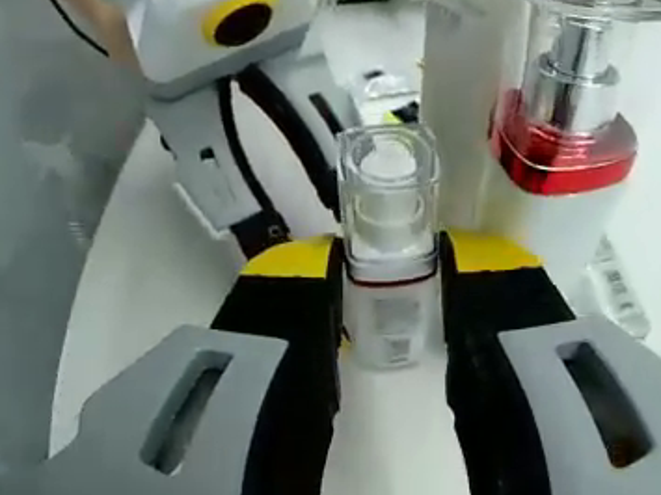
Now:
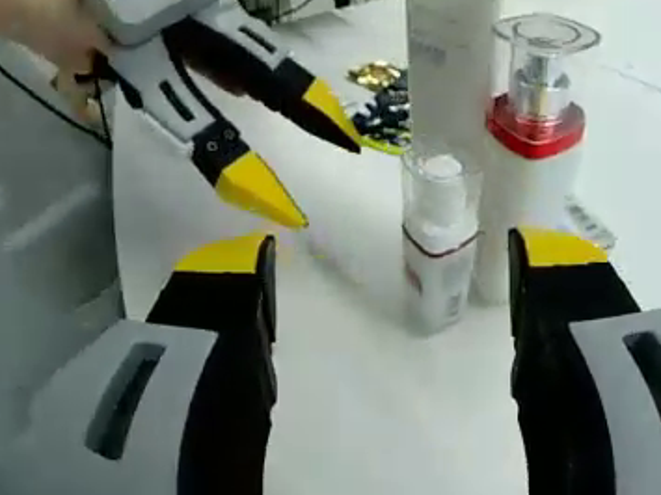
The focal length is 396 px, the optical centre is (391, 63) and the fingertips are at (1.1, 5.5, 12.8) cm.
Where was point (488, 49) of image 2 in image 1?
[509, 15]
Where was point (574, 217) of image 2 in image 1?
[609, 287]
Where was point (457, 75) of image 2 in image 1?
[471, 55]
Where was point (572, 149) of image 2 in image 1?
[611, 188]
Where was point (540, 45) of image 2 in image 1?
[578, 7]
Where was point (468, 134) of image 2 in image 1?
[469, 145]
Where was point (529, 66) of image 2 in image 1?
[560, 46]
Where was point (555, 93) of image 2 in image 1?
[593, 92]
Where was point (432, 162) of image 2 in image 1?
[375, 157]
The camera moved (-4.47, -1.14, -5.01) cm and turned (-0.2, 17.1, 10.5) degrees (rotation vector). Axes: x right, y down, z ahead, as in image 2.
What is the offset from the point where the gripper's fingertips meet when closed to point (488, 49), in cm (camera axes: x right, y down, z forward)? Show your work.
Match in image 1: (509, 15)
Lens distortion: small
With the camera's turn undone = (509, 15) rotated by (0.2, -17.1, -10.5) degrees = (378, 6)
Shift in x = 378 - 488 = -110 px
Pixels from centre = 378 - 391 = -13 px
Depth = (focal length * move right - pixels from centre * move ahead) / shift = (396 * (-4.47) - (-13) * (-5.01)) / (-110) = (-1770.12 - 65.13) / (-110) = -1835.25 / (-110) = 16.7 cm
Right of the camera = (x - centre x) * depth / focal length = (488 - 391) * 16.7 / 396 = 4.1 cm
Down from the camera = (y - centre y) * depth / focal length = (49 - 63) * 16.7 / 396 = -0.6 cm
From the fingertips = (right, down, depth) - fingertips = (4.1, -0.6, 16.7) - (1.1, 5.5, 12.8) = (3.0, -6.1, 3.9) cm
Would closing now pinch that exact spot? no
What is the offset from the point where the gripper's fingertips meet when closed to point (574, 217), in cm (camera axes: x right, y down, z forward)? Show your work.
Match in image 1: (609, 287)
Lens distortion: too large to triangulate
Depth ≈ 22.7 cm
Right of the camera ≈ 12.0 cm
Down from the camera ≈ 10.2 cm
From the fingertips = (right, down, depth) - fingertips = (12.0, 10.2, 22.7) - (1.1, 5.5, 12.8) = (10.9, 4.7, 9.9) cm
Would closing now pinch that exact spot? no
